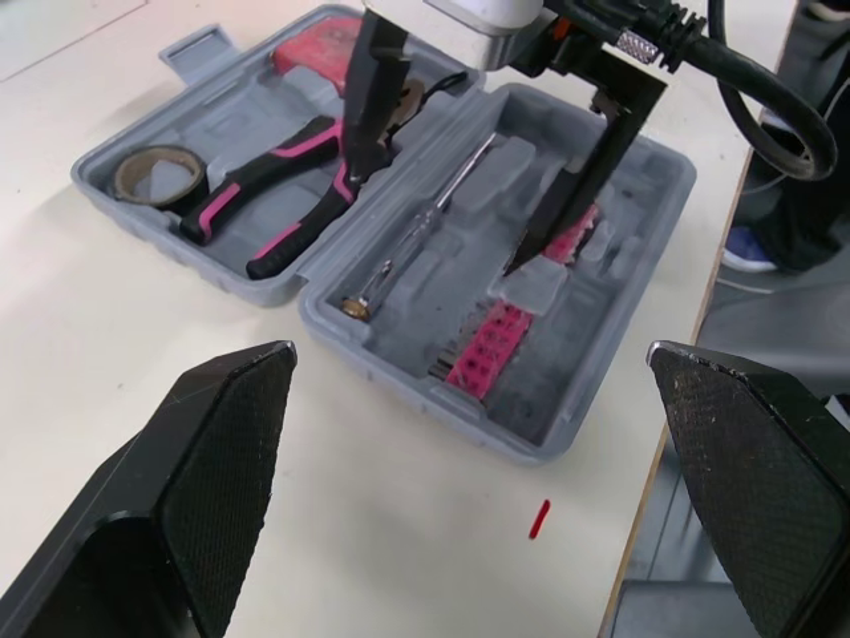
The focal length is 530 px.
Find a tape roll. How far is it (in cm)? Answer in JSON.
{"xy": [137, 166], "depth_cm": 25.0}
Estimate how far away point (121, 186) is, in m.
0.24
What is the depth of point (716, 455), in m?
0.08
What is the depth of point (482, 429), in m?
0.19
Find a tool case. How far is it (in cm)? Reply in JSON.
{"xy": [237, 106], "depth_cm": 28.4}
